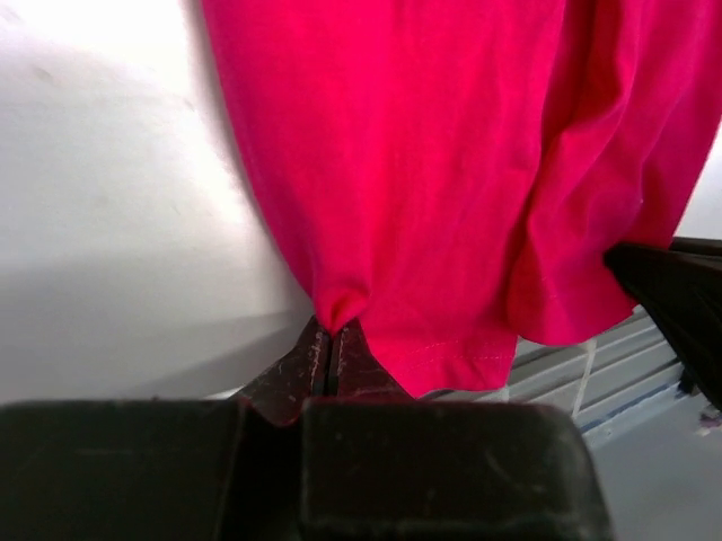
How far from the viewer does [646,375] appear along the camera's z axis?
0.31 meters

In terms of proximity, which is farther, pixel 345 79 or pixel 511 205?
pixel 511 205

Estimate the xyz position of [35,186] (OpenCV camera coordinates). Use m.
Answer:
(-0.070, -0.020, 0.097)

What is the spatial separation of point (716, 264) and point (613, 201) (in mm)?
45

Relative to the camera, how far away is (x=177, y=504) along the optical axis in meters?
0.03

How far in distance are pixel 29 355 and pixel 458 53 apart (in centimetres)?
14.2

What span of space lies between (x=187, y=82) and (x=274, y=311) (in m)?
0.07

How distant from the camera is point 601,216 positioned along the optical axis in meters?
0.18

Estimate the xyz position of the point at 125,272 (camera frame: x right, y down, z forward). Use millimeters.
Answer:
(-59, -1, 114)

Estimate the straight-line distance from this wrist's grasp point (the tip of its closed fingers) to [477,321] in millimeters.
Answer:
60

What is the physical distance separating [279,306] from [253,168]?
45 mm

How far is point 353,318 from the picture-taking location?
0.14 metres

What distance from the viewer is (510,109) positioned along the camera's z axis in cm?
14.3

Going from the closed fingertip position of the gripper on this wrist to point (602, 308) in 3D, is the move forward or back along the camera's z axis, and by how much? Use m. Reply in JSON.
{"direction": "forward", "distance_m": 0.043}

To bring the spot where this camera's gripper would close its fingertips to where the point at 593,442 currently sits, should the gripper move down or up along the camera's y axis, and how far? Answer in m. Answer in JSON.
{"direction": "down", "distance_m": 0.102}

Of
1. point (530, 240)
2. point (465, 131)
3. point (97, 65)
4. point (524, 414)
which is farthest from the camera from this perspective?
point (530, 240)

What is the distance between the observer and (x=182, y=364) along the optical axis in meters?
0.13

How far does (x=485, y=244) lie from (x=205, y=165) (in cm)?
10.0

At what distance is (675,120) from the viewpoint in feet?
0.57

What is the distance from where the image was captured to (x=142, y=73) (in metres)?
0.10

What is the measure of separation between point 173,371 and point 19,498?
106mm

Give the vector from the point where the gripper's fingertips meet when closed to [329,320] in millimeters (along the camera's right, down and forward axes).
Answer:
(-1, -3, -19)

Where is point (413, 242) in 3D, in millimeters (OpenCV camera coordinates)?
(20, -10, 145)

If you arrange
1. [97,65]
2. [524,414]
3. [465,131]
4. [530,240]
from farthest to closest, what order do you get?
[530,240] → [465,131] → [97,65] → [524,414]

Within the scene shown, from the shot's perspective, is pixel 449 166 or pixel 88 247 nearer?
pixel 88 247

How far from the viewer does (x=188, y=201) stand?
114 millimetres
